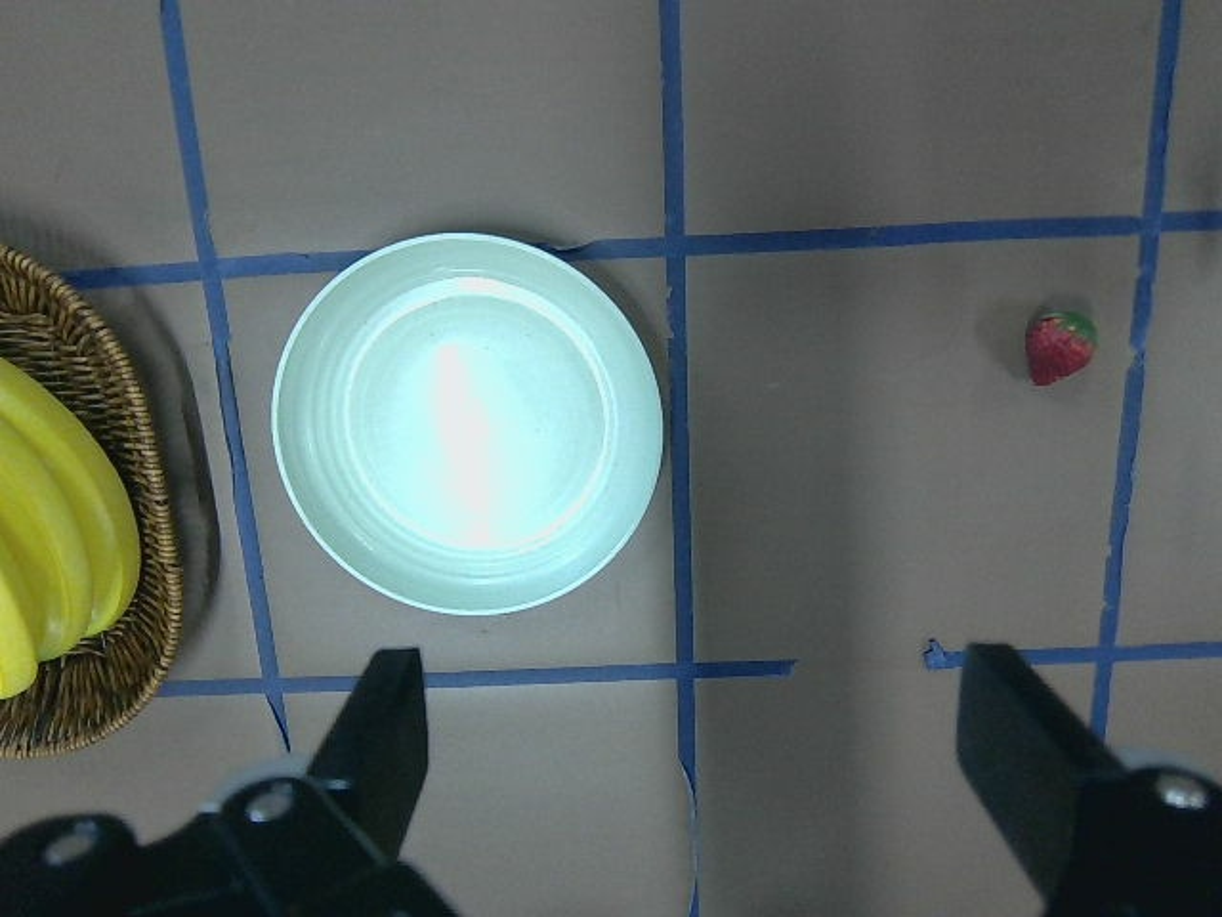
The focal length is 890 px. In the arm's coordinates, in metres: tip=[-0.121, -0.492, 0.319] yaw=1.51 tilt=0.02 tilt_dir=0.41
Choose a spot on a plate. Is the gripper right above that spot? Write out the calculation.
Plate: pixel (468, 409)
Where the gripper would land: (656, 400)
Offset right in the picture ≈ -0.098 m
Offset up in the picture ≈ -0.006 m
Picture right, in the arm's axes = (cos(yaw), sin(yaw)) = (cos(1.51), sin(1.51)) = (0.061, 0.998)
Picture up, in the arm's axes = (-sin(yaw), cos(yaw)) = (-0.998, 0.061)
Move = offset right · picture right + offset up · picture up = -0.098 · (0.061, 0.998) + (-0.006) · (-0.998, 0.061) = (0.000, -0.098) m
Goal = tip + move = (-0.121, -0.492) + (0.000, -0.098) = (-0.121, -0.590) m
Distance to move = √(0.000² + (-0.098)²) = 0.098 m
Lined up (within 0.02 m)? 0.098 ≥ 0.02, so no
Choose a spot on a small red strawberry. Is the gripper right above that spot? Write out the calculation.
Small red strawberry: pixel (1062, 339)
Where the gripper would land: (656, 400)
Offset right in the picture ≈ 0.198 m
Offset up in the picture ≈ 0.027 m
Picture right, in the arm's axes = (cos(yaw), sin(yaw)) = (cos(1.51), sin(1.51)) = (0.061, 0.998)
Picture up, in the arm's axes = (-sin(yaw), cos(yaw)) = (-0.998, 0.061)
Move = offset right · picture right + offset up · picture up = 0.198 · (0.061, 0.998) + 0.027 · (-0.998, 0.061) = (-0.015, 0.199) m
Goal = tip + move = (-0.121, -0.492) + (-0.015, 0.199) = (-0.136, -0.293) m
Distance to move = √((-0.015)² + 0.199²) = 0.200 m
Lined up (within 0.02 m)? 0.200 ≥ 0.02, so no
